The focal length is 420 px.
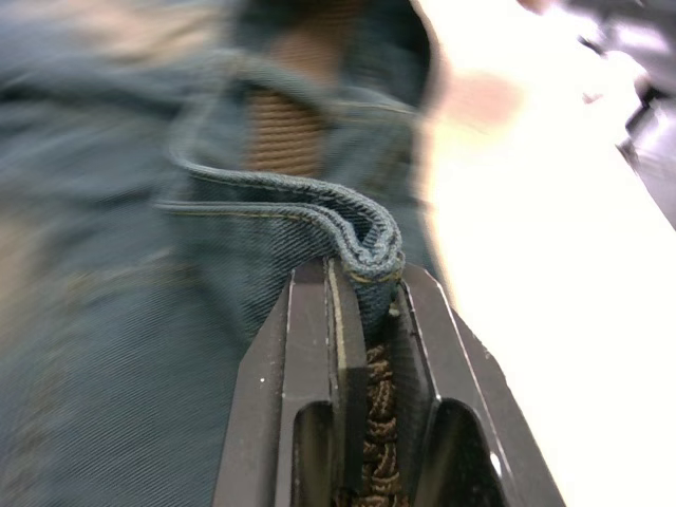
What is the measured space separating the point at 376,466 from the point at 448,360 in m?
0.03

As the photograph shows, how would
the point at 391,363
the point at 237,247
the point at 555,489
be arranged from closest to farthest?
the point at 555,489, the point at 391,363, the point at 237,247

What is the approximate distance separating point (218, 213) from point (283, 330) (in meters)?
0.05

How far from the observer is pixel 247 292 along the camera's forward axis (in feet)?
0.35

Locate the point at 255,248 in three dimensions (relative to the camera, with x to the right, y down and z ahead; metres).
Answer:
(-0.020, 0.000, 0.103)

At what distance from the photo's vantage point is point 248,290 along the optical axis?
0.351ft

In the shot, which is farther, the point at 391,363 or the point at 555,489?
the point at 391,363

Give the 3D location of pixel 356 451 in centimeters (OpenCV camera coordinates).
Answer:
(0.3, 3.2, 6.7)

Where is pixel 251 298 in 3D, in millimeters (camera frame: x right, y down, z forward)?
(-22, 12, 106)

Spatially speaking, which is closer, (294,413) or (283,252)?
(294,413)

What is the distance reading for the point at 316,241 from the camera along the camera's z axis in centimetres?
8.7

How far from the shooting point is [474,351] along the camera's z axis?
0.216ft

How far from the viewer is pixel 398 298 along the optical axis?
75mm

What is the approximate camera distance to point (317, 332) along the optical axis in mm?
65

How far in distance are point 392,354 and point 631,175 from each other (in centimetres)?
36.7

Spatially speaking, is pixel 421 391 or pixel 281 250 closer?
pixel 421 391

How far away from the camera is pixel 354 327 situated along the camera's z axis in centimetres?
6.7

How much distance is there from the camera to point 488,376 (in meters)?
0.06

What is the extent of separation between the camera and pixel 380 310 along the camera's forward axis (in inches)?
2.97

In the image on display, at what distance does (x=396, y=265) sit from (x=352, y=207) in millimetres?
20

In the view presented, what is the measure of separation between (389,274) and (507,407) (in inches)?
1.10

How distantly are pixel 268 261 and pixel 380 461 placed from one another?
50mm

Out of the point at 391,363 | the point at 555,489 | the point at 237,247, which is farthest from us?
the point at 237,247
